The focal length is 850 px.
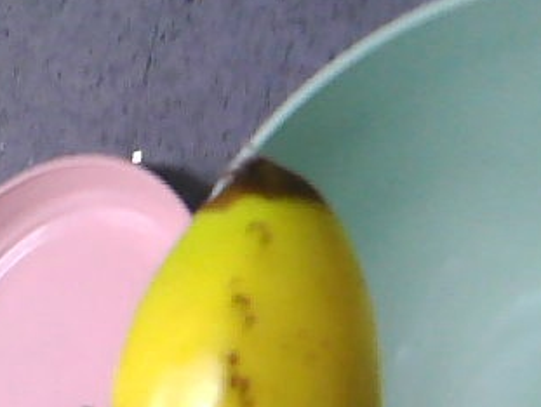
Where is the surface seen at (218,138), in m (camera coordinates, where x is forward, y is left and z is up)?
(0.393, 0.024, 0.030)

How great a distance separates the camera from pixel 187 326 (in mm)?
97

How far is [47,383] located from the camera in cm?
37.6

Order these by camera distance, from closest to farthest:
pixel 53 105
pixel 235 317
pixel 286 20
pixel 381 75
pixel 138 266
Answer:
1. pixel 235 317
2. pixel 381 75
3. pixel 138 266
4. pixel 286 20
5. pixel 53 105

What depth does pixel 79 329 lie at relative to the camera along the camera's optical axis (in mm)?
379

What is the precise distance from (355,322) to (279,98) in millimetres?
288

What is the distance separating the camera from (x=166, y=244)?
36.8 centimetres

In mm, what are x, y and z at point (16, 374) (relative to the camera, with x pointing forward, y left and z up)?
(389, 119, -80)

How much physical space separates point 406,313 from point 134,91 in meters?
0.218

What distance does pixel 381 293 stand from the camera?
0.903 feet

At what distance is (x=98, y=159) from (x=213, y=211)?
0.931 feet

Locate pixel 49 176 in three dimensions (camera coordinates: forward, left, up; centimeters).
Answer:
(39.6, 10.4, 1.3)

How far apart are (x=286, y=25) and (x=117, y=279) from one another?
141 mm

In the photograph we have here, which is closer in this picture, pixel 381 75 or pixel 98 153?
pixel 381 75

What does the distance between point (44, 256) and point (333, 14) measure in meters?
0.177

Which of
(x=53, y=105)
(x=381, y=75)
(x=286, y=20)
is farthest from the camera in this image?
(x=53, y=105)

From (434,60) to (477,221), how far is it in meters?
0.059

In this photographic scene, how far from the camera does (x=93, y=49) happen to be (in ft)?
1.543

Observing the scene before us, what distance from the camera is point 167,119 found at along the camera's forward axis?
41.5cm

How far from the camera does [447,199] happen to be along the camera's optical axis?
0.883ft

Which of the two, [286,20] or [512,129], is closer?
[512,129]

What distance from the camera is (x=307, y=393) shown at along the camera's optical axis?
93mm

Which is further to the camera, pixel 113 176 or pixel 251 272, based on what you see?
pixel 113 176
